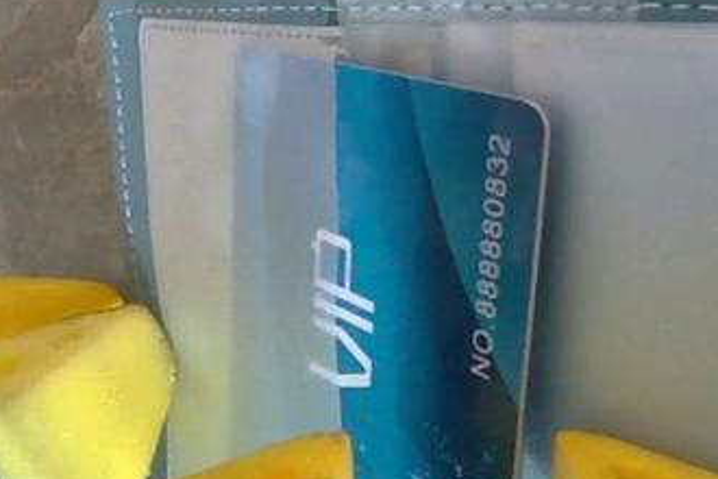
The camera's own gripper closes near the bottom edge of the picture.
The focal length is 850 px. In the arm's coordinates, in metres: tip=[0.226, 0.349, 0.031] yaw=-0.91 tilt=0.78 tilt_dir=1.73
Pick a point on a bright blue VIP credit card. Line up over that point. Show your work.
Bright blue VIP credit card: pixel (436, 292)
Spot straight below the gripper: (498, 451)
Offset right in the picture ≈ -0.009 m
Offset up in the picture ≈ 0.018 m
Picture right, in the arm's axes = (cos(yaw), sin(yaw)) = (cos(-0.91), sin(-0.91)) = (0.614, -0.790)
Picture up, in the arm's axes = (-sin(yaw), cos(yaw)) = (0.790, 0.614)
Move = offset right × picture right + offset up × picture up = -0.009 × (0.614, -0.790) + 0.018 × (0.790, 0.614) = (0.009, 0.018) m
New position = tip + move = (0.226, 0.349) + (0.009, 0.018) = (0.235, 0.367) m
Length of the move = √(0.009² + 0.018²) = 0.02012 m
Lined up to begin with (within 0.02 m)? 0.02012 ≥ 0.02, so no
